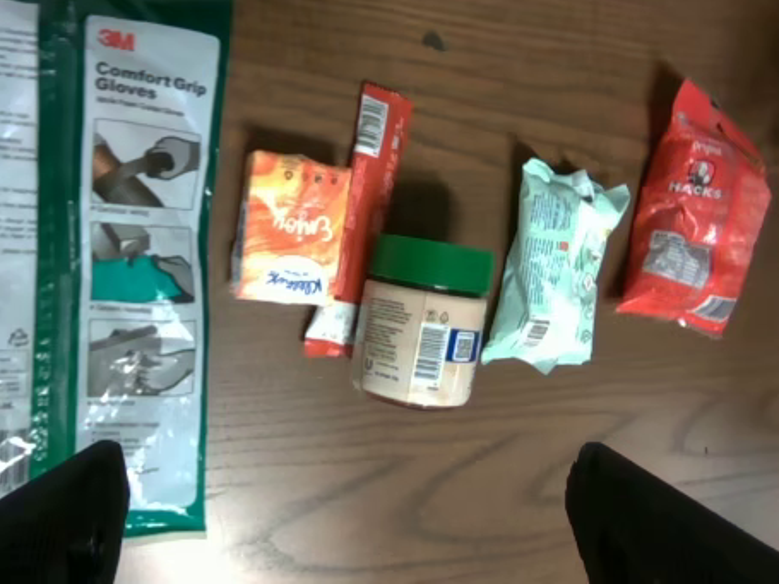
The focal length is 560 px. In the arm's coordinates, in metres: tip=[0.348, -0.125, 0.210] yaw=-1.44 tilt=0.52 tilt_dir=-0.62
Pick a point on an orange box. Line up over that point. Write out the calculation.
Orange box: pixel (298, 189)
Where the gripper would land: (196, 310)
Gap right in the image ≈ 0.051 m
Gap up in the image ≈ 0.062 m
Image right, in the arm's axes = (cos(yaw), sin(yaw)) = (cos(-1.44), sin(-1.44)) = (0.130, -0.991)
Image up, in the arm's axes = (-sin(yaw), cos(yaw)) = (0.991, 0.130)
Move = gap right * image right + gap up * image up = 0.051 * (0.130, -0.991) + 0.062 * (0.991, 0.130) = (0.068, -0.042) m
New position = tip + move = (0.348, -0.125) + (0.068, -0.042) = (0.416, -0.167) m
Distance to move = sqrt(0.068^2 + (-0.042)^2) = 0.080 m
Lined up before moving (within 0.02 m)? 0.080 >= 0.02, so no
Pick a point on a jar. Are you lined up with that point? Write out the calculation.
Jar: pixel (428, 283)
Where the gripper would land: (196, 310)
Gap right in the image ≈ 0.106 m
Gap up in the image ≈ 0.015 m
Image right, in the arm's axes = (cos(yaw), sin(yaw)) = (cos(-1.44), sin(-1.44)) = (0.130, -0.991)
Image up, in the arm's axes = (-sin(yaw), cos(yaw)) = (0.991, 0.130)
Move = gap right * image right + gap up * image up = 0.106 * (0.130, -0.991) + 0.015 * (0.991, 0.130) = (0.029, -0.103) m
New position = tip + move = (0.348, -0.125) + (0.029, -0.103) = (0.377, -0.228) m
Distance to move = sqrt(0.029^2 + (-0.103)^2) = 0.107 m
Lined up (within 0.02 m)? 0.107 >= 0.02, so no
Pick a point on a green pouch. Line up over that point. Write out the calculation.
Green pouch: pixel (67, 59)
Where the gripper would land: (196, 310)
Gap right in the image ≈ -0.055 m
Gap up in the image ≈ 0.117 m
Image right, in the arm's axes = (cos(yaw), sin(yaw)) = (cos(-1.44), sin(-1.44)) = (0.130, -0.991)
Image up, in the arm's axes = (-sin(yaw), cos(yaw)) = (0.991, 0.130)
Move = gap right * image right + gap up * image up = -0.055 * (0.130, -0.991) + 0.117 * (0.991, 0.130) = (0.109, 0.070) m
New position = tip + move = (0.348, -0.125) + (0.109, 0.070) = (0.457, -0.055) m
Distance to move = sqrt(0.109^2 + 0.070^2) = 0.130 m
Lined up before moving (within 0.02 m)? 0.130 >= 0.02, so no
